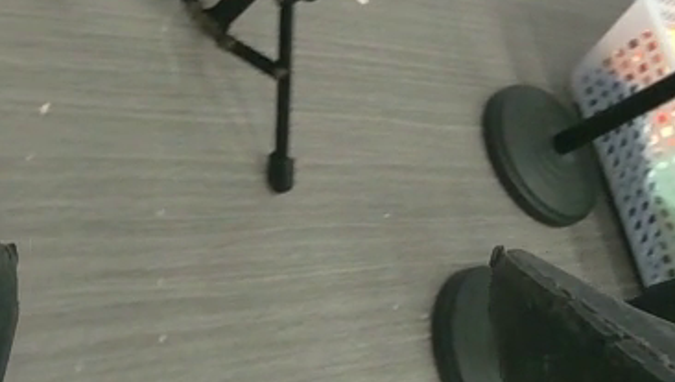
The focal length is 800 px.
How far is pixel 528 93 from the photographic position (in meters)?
0.613

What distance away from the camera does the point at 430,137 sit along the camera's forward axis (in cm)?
54.8

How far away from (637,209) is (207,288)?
373mm

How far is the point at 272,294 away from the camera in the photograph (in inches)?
16.41

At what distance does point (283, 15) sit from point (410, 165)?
159mm

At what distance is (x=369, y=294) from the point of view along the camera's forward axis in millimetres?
460

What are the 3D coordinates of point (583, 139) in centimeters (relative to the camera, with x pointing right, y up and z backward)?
(17.3, 3.7, -58.2)

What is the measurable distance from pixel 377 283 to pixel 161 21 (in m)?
0.194

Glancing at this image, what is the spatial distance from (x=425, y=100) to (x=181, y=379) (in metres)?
0.278

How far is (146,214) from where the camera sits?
0.388 metres

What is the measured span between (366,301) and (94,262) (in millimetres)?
162

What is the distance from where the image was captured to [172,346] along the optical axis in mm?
370

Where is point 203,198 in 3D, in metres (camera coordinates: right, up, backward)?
(-0.071, -0.004, -0.413)

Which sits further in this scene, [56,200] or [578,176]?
[578,176]

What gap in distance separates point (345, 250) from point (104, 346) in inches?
6.27

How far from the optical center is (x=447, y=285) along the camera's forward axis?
1.628 feet

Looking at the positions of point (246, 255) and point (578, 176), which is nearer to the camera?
point (246, 255)

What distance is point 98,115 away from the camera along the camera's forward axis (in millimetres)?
392

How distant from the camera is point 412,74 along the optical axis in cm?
56.2

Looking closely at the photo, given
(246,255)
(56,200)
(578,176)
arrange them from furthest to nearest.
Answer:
(578,176), (246,255), (56,200)

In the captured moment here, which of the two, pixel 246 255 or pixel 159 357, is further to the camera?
pixel 246 255

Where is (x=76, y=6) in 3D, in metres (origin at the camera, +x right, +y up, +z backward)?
(-0.138, 0.097, -0.407)

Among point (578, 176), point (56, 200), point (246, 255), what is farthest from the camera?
point (578, 176)
